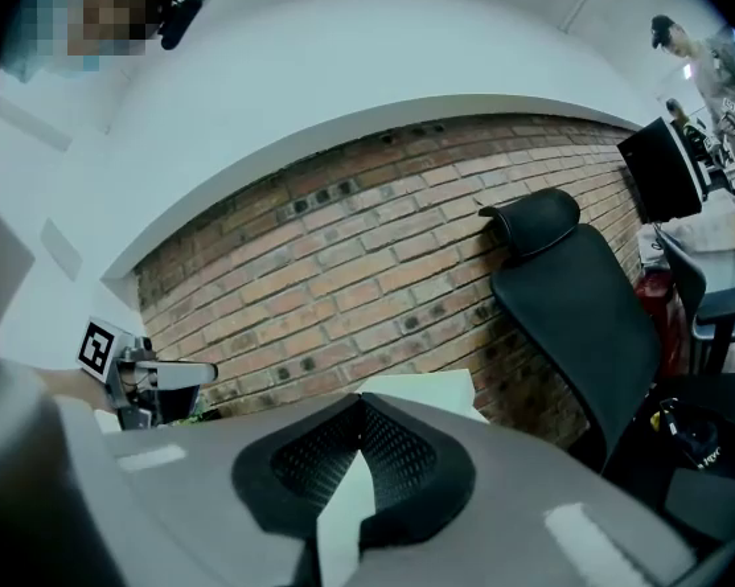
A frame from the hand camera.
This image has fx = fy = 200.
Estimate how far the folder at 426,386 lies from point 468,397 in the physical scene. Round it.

about 8 centimeters

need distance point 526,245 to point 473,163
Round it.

about 35 centimeters

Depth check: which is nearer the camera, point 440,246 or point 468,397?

point 468,397

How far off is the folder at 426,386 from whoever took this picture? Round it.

about 34 centimeters

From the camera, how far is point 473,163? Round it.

about 53 centimeters

